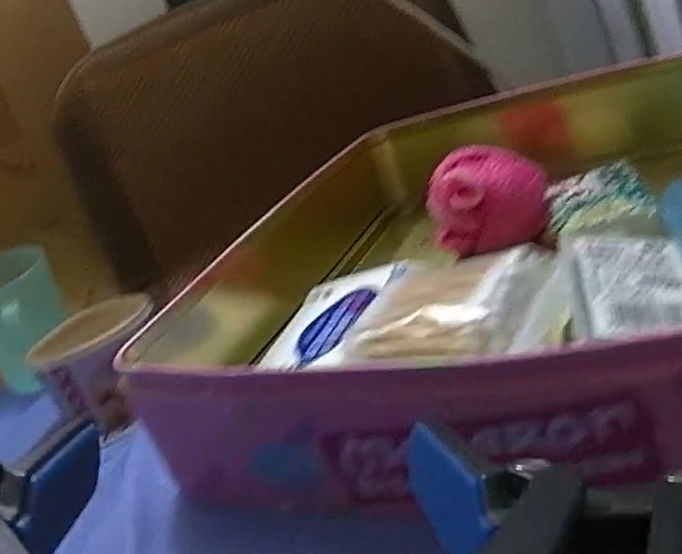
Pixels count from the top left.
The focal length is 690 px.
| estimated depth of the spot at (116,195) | 565 mm |
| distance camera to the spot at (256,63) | 562 mm |
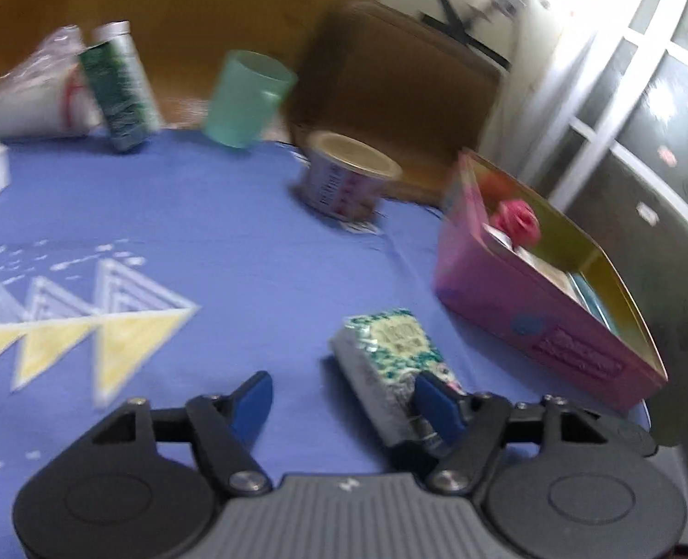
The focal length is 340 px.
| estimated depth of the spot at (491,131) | 625 mm |
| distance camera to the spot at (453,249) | 278 mm |
